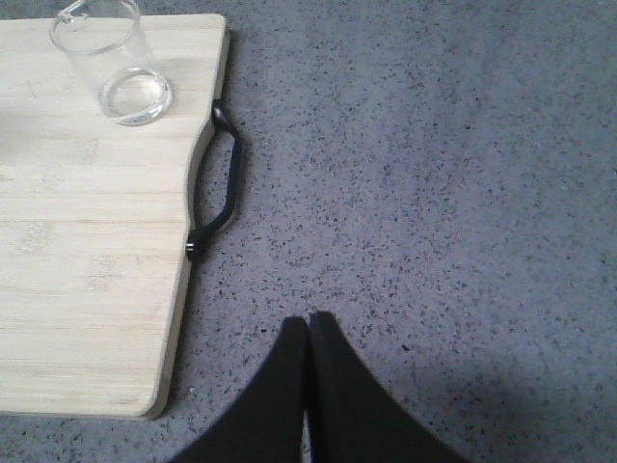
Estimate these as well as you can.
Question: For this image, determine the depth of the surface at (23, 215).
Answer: Approx. 27.0 centimeters

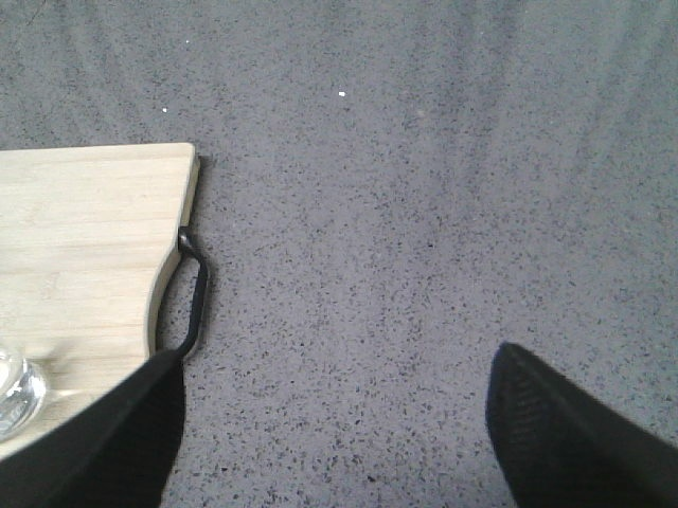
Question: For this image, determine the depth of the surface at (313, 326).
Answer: Approx. 31.0 centimeters

